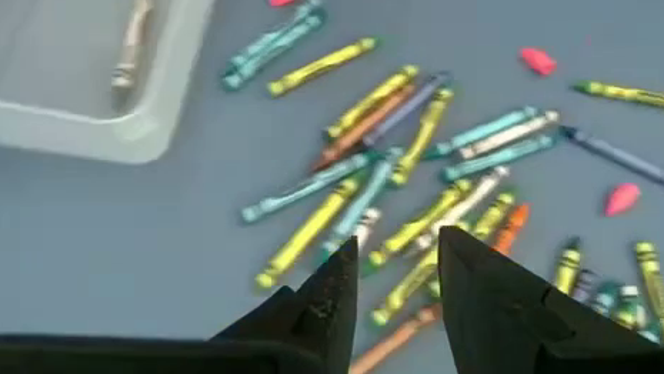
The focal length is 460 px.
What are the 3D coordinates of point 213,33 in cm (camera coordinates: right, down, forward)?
(-7.9, -10.2, 30.5)

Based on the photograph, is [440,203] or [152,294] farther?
[440,203]

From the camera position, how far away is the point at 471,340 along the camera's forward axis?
8.3cm

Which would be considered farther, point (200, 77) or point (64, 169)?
point (200, 77)

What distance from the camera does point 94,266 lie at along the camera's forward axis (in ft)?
0.804

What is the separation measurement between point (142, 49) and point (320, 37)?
11.6 cm

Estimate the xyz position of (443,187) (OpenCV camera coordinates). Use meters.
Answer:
(0.069, 0.000, 0.284)

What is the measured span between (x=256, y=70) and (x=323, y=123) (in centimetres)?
5.5

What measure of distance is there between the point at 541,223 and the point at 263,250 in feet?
0.558

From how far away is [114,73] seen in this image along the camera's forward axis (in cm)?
28.5

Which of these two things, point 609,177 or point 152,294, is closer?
point 152,294

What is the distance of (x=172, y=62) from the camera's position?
23.8 centimetres

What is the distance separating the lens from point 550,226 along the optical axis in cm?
28.4

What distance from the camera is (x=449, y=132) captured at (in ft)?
0.981

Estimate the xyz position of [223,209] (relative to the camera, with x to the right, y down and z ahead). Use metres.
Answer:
(-0.061, 0.012, 0.264)

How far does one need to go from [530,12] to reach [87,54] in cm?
31.5

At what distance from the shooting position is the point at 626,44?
34.6 cm

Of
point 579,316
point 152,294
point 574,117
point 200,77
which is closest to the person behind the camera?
point 579,316

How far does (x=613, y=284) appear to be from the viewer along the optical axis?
272 millimetres

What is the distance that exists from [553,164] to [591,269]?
69 millimetres

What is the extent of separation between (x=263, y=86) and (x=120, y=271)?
0.449 feet

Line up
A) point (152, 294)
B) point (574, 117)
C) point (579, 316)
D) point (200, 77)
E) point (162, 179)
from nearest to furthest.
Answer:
point (579, 316), point (152, 294), point (162, 179), point (200, 77), point (574, 117)

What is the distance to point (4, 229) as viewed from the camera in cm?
24.7
